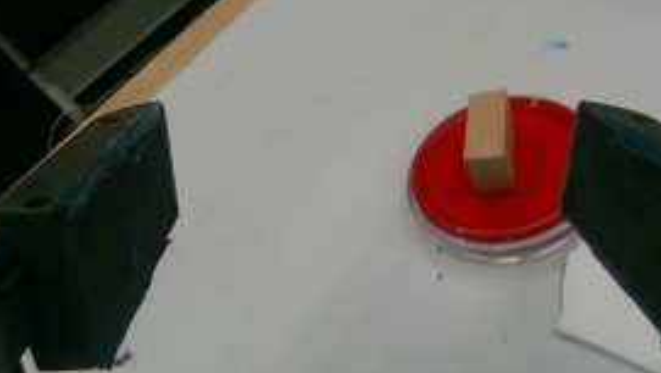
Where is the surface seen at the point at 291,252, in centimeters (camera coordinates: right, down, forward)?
(-1.8, 3.1, 25.1)

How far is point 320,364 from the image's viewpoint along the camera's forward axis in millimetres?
208

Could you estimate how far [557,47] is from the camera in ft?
0.860

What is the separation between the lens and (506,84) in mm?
261

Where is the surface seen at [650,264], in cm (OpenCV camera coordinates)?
(5.0, 1.2, 8.2)

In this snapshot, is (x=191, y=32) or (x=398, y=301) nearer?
(x=398, y=301)

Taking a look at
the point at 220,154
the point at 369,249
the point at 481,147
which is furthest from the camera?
the point at 220,154

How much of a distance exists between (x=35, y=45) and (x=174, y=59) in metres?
1.215

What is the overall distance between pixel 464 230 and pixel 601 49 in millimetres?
124

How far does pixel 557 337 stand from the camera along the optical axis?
0.178m

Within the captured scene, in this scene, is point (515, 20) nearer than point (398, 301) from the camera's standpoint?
No

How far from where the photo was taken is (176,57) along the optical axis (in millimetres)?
480

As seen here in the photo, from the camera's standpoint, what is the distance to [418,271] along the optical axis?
0.708ft

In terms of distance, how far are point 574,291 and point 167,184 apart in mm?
146

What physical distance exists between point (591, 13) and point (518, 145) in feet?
0.343

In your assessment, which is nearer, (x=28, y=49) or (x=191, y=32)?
(x=191, y=32)

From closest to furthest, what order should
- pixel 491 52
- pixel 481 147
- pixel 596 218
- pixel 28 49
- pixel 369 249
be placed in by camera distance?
pixel 596 218 < pixel 481 147 < pixel 369 249 < pixel 491 52 < pixel 28 49

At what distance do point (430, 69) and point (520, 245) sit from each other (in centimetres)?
13.4

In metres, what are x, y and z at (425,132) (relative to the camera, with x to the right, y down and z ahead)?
(0.048, -0.027, 0.264)

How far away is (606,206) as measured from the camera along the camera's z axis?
0.092 metres

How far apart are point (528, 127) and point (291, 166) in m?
0.126

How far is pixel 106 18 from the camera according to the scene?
1.556 m

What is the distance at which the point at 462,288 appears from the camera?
0.203 m
